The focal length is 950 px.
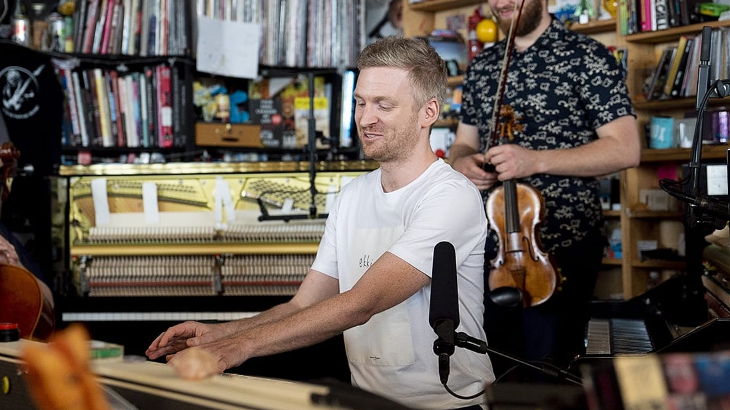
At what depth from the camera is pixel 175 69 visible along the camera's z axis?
518 cm

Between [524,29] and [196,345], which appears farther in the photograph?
[524,29]

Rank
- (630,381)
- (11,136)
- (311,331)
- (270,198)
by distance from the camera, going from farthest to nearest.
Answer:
(11,136) → (270,198) → (311,331) → (630,381)

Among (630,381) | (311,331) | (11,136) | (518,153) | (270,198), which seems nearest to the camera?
(630,381)

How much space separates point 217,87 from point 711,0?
2.66m

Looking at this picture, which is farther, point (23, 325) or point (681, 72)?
point (681, 72)

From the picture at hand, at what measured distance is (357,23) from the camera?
577cm

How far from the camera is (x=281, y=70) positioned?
18.2ft

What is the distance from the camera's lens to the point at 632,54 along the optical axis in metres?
4.72

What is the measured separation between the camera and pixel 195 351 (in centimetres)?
125

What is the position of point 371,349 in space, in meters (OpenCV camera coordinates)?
(0.01, 0.32, 2.09)

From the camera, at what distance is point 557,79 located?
295 cm

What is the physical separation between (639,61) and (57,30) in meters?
3.02

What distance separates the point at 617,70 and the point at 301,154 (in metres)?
2.94

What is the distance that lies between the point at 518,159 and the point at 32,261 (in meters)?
1.62

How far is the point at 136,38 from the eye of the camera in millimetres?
5147

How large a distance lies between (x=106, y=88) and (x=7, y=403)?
12.7 ft

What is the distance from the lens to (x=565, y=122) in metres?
2.96

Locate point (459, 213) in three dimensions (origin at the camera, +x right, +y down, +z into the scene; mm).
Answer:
(207, 20, 2085)

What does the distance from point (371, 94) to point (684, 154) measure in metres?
2.75

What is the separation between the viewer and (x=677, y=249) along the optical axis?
15.4 ft

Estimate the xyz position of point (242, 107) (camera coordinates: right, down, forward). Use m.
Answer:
(-0.72, -0.58, 5.59)

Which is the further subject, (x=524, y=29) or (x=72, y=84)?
(x=72, y=84)
